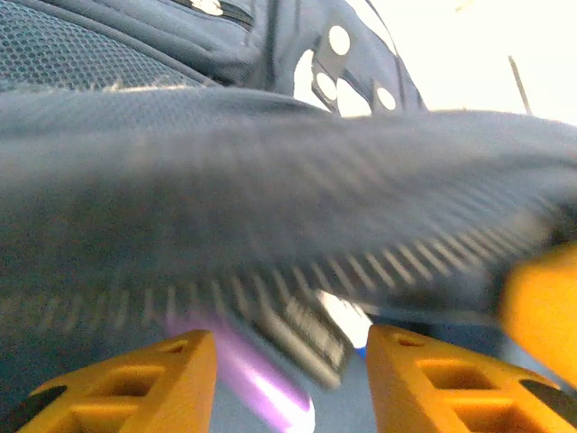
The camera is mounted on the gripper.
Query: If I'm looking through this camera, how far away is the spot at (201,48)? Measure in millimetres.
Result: 149
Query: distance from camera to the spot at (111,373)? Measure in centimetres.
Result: 7.0
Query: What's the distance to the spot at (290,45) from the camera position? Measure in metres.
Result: 0.187
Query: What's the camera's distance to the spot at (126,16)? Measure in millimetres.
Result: 133
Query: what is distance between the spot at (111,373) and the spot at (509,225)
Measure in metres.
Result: 0.082
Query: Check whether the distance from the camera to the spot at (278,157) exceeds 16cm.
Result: no
